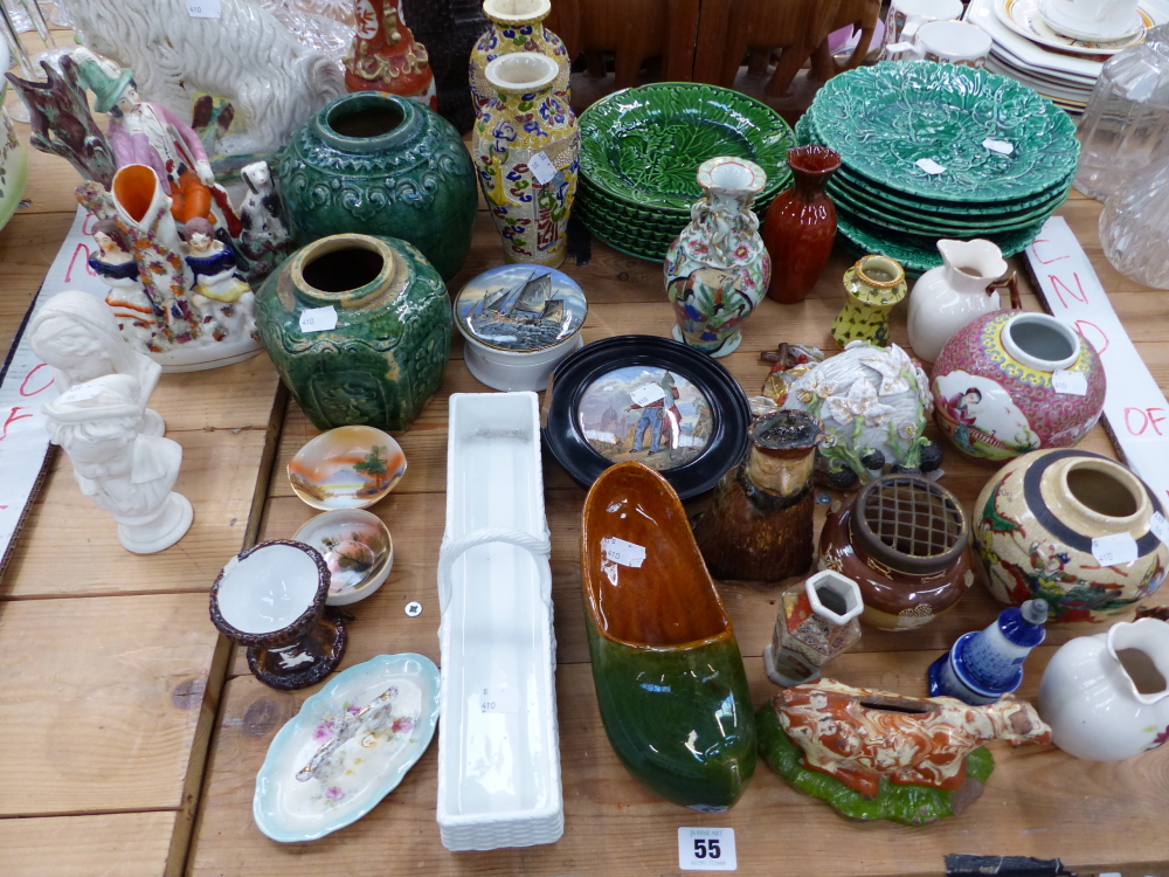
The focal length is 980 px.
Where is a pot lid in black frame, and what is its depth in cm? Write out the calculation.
Location: (647, 412)
Endpoints: (551, 400), (749, 426)
Span in the image = √((749 − 551)² + (426 − 400)²) = 200 px
Actual span ≈ 15.1 cm
Distance from the camera = focal length × actual span / span in the image = 980 × 15.1 / 200 = 74.0 cm
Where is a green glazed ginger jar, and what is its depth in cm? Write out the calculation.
Location: (381, 178)
Endpoints: (285, 147), (477, 208)
Span in the image = √((477 − 285)² + (208 − 147)²) = 201 px
Actual span ≈ 15.6 cm
Distance from the camera = focal length × actual span / span in the image = 980 × 15.6 / 201 = 76.1 cm
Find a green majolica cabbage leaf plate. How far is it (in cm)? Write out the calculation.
Location: (943, 131)
Endpoints: (810, 110), (1077, 154)
Span in the image = √((1077 − 810)² + (154 − 110)²) = 271 px
Actual span ≈ 24.1 cm
Distance from the camera = focal length × actual span / span in the image = 980 × 24.1 / 271 = 87.2 cm
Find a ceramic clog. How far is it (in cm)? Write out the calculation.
Location: (663, 644)
Endpoints: (614, 467), (707, 810)
Span in the image = √((707 − 614)² + (810 − 467)²) = 355 px
Actual span ≈ 21.2 cm
Distance from the camera = focal length × actual span / span in the image = 980 × 21.2 / 355 = 58.5 cm
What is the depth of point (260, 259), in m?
0.801
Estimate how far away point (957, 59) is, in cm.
94.1
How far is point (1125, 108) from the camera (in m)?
0.918
